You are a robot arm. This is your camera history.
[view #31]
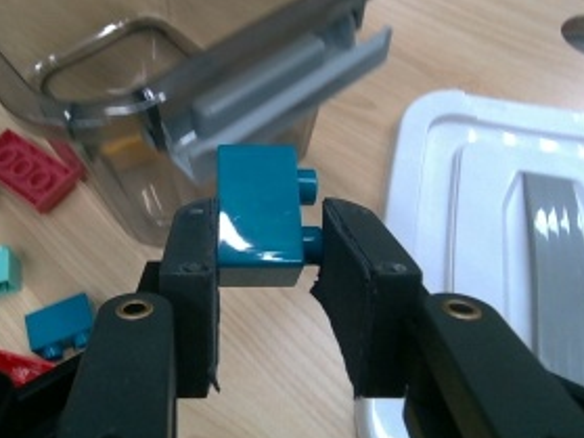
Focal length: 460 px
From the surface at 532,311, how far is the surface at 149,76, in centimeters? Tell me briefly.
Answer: Just about 27.6 centimetres.
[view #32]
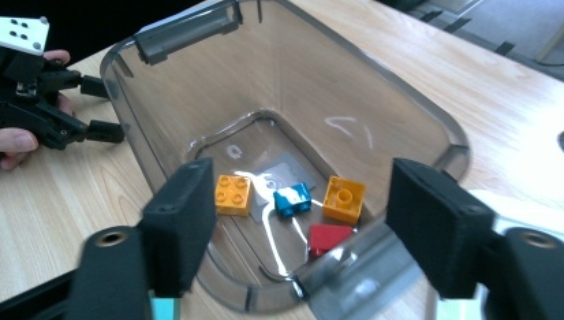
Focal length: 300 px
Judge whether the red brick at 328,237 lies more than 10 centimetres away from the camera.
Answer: Yes
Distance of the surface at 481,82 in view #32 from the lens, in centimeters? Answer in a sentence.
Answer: That's 36.7 centimetres.
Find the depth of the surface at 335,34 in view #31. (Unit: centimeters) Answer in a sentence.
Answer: It's roughly 17.6 centimetres from the lens.
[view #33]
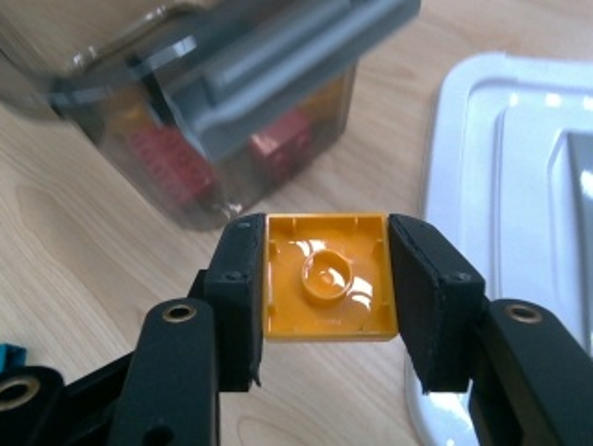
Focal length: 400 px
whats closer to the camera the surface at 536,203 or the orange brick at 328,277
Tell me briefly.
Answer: The orange brick at 328,277, it seems.
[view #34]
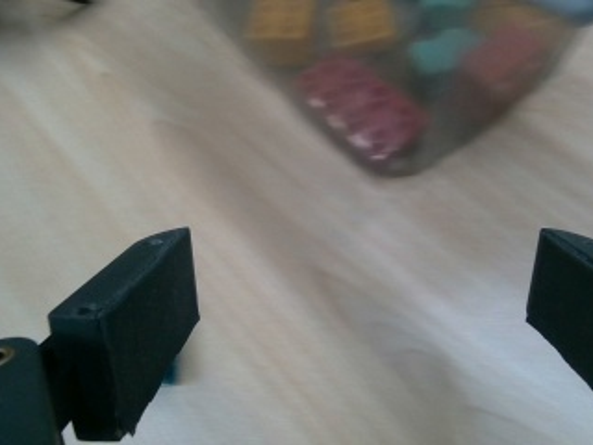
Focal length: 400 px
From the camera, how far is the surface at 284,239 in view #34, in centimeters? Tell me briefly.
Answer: Approximately 18.0 centimetres.
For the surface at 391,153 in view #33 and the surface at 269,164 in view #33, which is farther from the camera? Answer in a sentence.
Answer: The surface at 391,153 in view #33 sits farther back.
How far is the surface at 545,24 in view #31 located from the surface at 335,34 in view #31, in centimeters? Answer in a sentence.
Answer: My estimate is 26.5 centimetres.
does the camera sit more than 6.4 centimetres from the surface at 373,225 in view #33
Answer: Yes
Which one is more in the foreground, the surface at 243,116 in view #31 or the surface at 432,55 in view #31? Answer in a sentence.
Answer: The surface at 243,116 in view #31 is closer.
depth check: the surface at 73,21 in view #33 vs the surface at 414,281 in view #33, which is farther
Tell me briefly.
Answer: Probably the surface at 73,21 in view #33.
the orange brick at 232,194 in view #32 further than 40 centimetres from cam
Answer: No
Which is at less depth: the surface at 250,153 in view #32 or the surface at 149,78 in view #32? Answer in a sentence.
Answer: That would be the surface at 149,78 in view #32.
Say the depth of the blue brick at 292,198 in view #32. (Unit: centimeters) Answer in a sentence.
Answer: I'd say 27.1 centimetres.
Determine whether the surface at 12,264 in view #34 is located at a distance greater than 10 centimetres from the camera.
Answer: Yes
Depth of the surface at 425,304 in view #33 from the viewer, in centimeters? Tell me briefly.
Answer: Looks like 7.5 centimetres.
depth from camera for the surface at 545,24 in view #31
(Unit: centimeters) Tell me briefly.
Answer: 36.3 centimetres from the camera.
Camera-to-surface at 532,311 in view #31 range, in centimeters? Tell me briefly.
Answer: 23.5 centimetres.
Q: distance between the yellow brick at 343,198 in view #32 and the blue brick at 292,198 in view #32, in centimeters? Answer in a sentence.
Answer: I'd say 4.5 centimetres.
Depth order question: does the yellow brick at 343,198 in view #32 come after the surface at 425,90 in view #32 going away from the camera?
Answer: No
